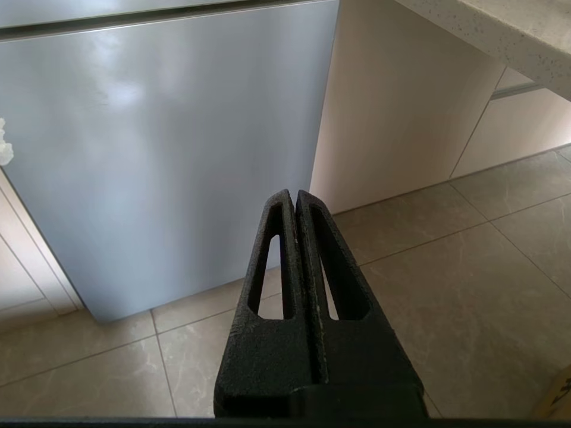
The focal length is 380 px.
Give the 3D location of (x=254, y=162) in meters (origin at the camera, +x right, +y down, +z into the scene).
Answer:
(-0.071, -0.117, 0.869)

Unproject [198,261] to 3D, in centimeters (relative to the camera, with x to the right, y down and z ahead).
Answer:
(-23.6, 12.5, 103.2)

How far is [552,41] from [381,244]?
3.102 feet

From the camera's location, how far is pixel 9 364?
38.61 inches

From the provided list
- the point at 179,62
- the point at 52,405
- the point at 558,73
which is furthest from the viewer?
the point at 52,405

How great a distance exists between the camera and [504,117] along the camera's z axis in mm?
1327

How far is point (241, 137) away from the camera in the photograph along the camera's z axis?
0.802 metres

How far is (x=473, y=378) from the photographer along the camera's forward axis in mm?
1103

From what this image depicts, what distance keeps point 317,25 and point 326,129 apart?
0.327 metres

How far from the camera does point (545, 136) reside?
1537 mm

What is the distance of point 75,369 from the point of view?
38.87 inches

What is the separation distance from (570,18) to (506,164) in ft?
4.307

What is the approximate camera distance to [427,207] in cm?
149.8

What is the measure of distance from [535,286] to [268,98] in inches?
44.20

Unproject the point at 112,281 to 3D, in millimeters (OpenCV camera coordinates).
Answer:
(-430, 165, 938)

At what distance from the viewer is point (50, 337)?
3.384ft

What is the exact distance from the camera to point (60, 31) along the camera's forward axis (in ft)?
1.749

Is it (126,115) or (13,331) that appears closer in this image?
(126,115)

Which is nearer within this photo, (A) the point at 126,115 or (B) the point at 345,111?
(A) the point at 126,115

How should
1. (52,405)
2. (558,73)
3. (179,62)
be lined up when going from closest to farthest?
1. (558,73)
2. (179,62)
3. (52,405)

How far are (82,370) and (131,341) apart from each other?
0.135 metres

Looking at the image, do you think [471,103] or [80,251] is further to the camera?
[471,103]

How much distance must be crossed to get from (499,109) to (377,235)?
548mm
